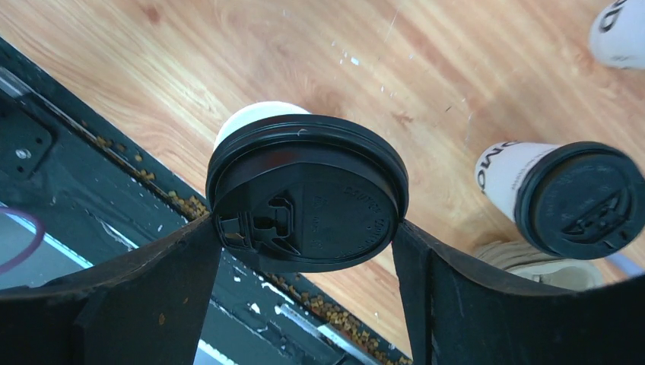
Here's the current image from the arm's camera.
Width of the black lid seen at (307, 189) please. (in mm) Approximately 77 millimetres.
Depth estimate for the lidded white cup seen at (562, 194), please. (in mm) Approximately 228 millimetres.
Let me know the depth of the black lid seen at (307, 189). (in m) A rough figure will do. Approximately 0.12 metres.
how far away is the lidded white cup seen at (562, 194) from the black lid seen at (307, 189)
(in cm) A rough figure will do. Approximately 21 centimetres.
